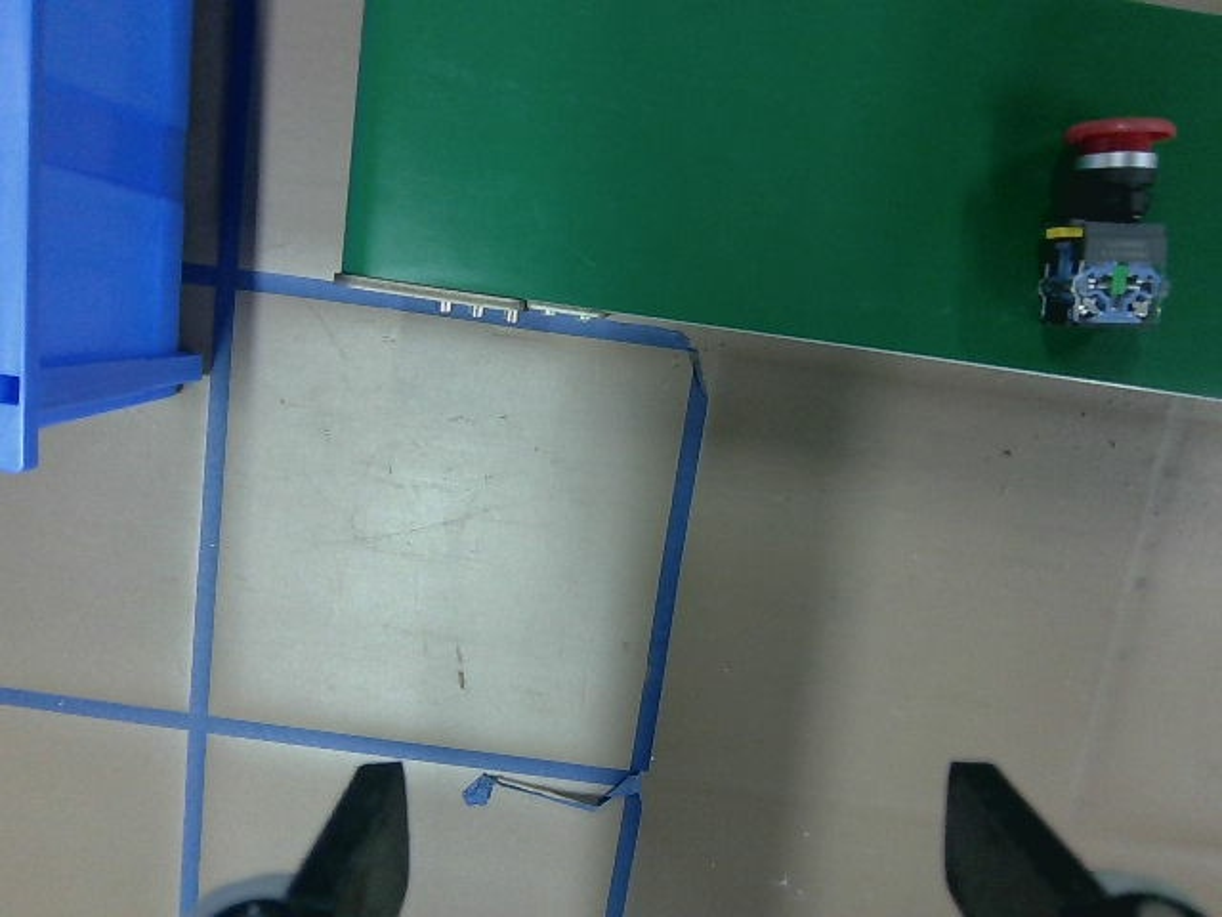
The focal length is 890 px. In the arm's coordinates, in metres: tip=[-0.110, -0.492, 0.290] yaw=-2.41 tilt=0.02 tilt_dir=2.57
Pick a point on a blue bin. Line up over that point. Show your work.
Blue bin: at (96, 71)
Spot straight below the gripper: (642, 498)
Offset right in the image ~ -0.211 m
Offset up in the image ~ 0.188 m
Image right, in the arm's axes = (cos(yaw), sin(yaw)) = (cos(-2.41), sin(-2.41)) = (-0.744, -0.668)
Image up, in the arm's axes = (-sin(yaw), cos(yaw)) = (0.668, -0.744)
Move = offset right * image right + offset up * image up = -0.211 * (-0.744, -0.668) + 0.188 * (0.668, -0.744) = (0.283, 0.001) m
New position = tip + move = (-0.110, -0.492) + (0.283, 0.001) = (0.173, -0.491) m
Distance to move = sqrt(0.283**2 + 0.001**2) = 0.283 m
Lined up to begin with (within 0.02 m)? 0.283 >= 0.02, so no
